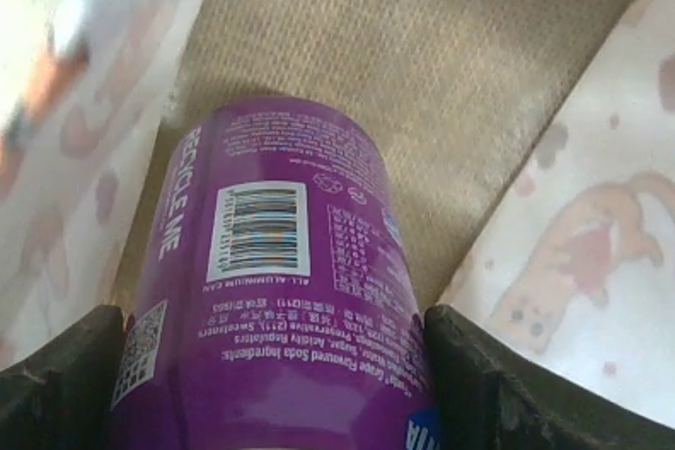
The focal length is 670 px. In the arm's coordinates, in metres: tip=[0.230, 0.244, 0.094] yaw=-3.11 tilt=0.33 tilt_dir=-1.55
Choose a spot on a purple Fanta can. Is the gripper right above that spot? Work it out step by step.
Purple Fanta can: pixel (275, 425)
Spot straight below the gripper: (275, 318)
Gap right in the picture: about 0.001 m
Gap up in the picture: about 0.017 m (as if seen from straight overhead; perspective puts the point's pixel below the landing spot)
Picture right, in the arm's axes = (cos(yaw), sin(yaw)) = (cos(-3.11), sin(-3.11)) = (-1.000, -0.032)
Picture up, in the arm's axes = (-sin(yaw), cos(yaw)) = (0.032, -1.000)
Move = gap right * picture right + gap up * picture up = 0.001 * (-1.000, -0.032) + 0.017 * (0.032, -1.000) = (0.000, -0.017) m
New position = tip + move = (0.230, 0.244) + (0.000, -0.017) = (0.230, 0.227) m
Length of the move = sqrt(0.000^2 + (-0.017)^2) = 0.017 m
Lined up (within 0.02 m)? 0.017 < 0.02, so yes
